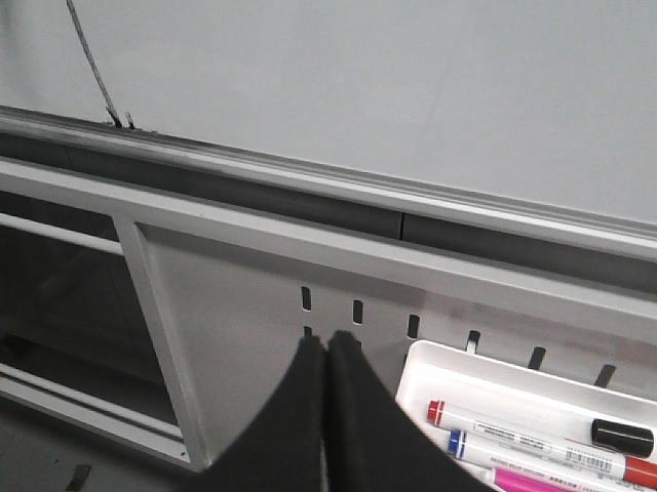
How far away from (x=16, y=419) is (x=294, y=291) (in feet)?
3.364

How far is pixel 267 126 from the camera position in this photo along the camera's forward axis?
0.284 meters

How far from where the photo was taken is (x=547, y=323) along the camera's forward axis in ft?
1.003

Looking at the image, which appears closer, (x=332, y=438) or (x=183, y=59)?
(x=332, y=438)

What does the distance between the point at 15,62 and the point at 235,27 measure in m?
0.165

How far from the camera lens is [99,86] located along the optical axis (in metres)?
0.309

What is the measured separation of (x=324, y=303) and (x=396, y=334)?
5.6cm

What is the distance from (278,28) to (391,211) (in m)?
0.115

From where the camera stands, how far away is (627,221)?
247 millimetres

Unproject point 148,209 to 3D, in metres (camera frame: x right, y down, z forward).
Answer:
(-0.129, -0.018, 0.354)

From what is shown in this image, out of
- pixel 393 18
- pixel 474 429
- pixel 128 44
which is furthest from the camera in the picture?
pixel 474 429

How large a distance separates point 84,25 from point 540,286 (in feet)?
0.974

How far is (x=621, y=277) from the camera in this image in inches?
10.66

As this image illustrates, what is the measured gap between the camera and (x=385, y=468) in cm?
6.6

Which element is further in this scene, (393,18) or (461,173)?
(461,173)

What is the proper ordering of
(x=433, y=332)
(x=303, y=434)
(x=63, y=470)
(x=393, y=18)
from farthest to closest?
(x=63, y=470) → (x=433, y=332) → (x=393, y=18) → (x=303, y=434)

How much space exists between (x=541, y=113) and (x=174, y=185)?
235 mm

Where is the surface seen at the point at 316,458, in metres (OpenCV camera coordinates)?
(-0.002, 0.030, 0.068)

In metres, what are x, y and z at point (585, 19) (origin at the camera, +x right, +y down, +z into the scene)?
(0.101, -0.086, 0.202)

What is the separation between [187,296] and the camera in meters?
0.417

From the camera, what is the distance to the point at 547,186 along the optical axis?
0.817 feet

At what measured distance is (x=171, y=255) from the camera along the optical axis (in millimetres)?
390

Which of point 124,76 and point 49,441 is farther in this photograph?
point 49,441
